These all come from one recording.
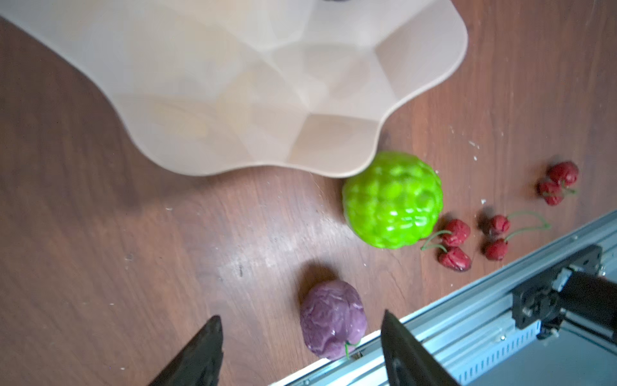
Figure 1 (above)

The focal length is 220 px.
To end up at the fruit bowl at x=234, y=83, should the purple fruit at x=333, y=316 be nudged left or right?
Left
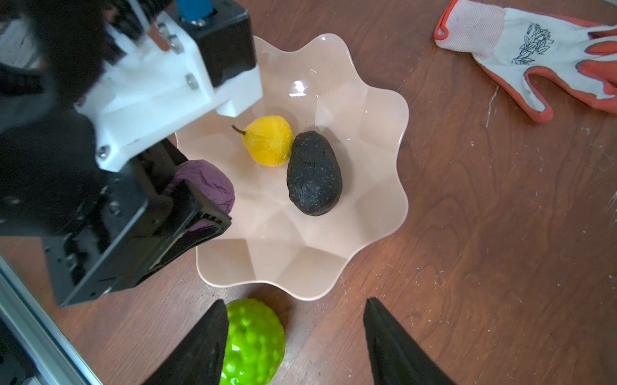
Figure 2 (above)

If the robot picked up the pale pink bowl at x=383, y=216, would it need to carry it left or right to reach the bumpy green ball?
Left
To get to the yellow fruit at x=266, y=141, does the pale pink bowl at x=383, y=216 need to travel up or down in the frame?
Up
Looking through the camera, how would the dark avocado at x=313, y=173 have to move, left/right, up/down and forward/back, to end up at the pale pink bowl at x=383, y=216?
2.5 inches to the right, 1.5 inches down, 0.3 inches back
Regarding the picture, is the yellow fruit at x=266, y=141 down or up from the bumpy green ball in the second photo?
Up
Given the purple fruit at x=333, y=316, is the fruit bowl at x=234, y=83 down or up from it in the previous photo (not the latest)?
Up
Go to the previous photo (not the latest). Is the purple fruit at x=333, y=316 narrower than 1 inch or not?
Nope
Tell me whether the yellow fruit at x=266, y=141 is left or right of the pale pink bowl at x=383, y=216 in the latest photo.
Left
